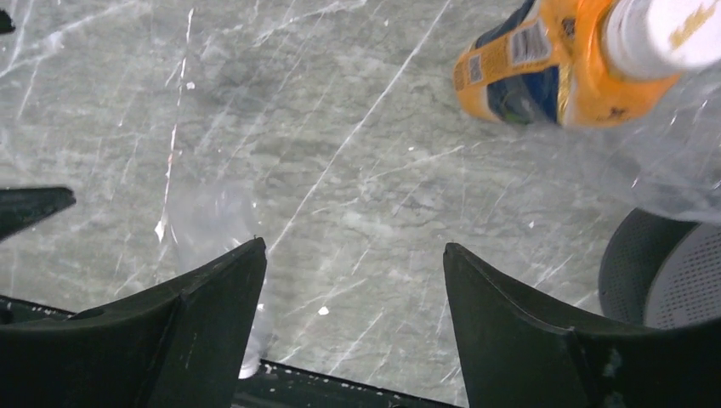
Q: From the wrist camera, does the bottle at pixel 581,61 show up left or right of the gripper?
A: right
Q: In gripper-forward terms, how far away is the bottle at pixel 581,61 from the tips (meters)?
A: 0.047m
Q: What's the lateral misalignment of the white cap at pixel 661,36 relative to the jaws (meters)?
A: right by 0.092m
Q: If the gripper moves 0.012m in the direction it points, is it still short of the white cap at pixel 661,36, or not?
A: yep
